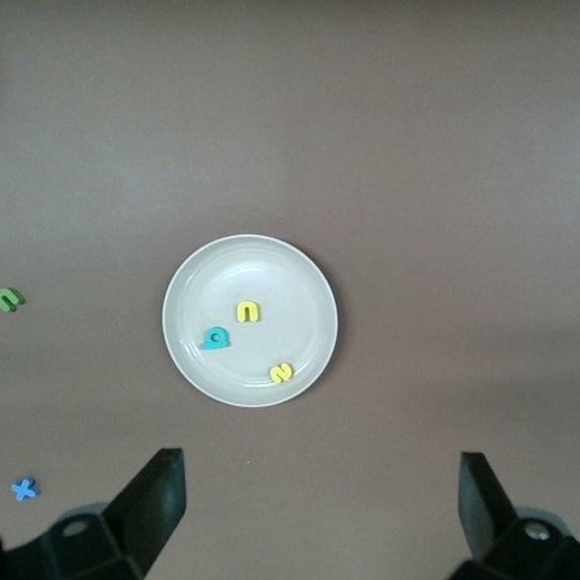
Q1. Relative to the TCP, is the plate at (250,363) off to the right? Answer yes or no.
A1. No.

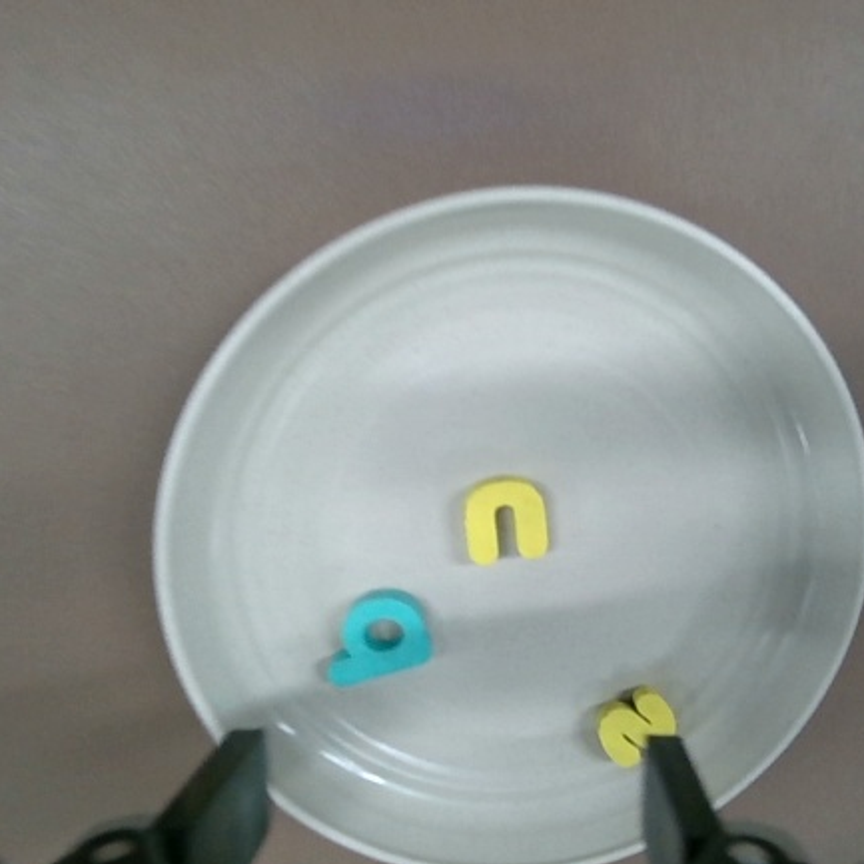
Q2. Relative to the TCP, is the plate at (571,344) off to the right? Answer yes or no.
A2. Yes.

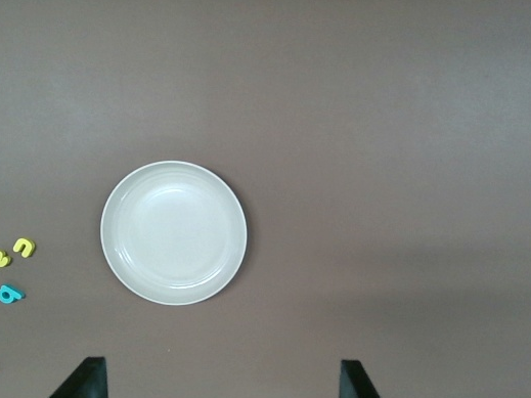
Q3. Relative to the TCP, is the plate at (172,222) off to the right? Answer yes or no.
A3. No.

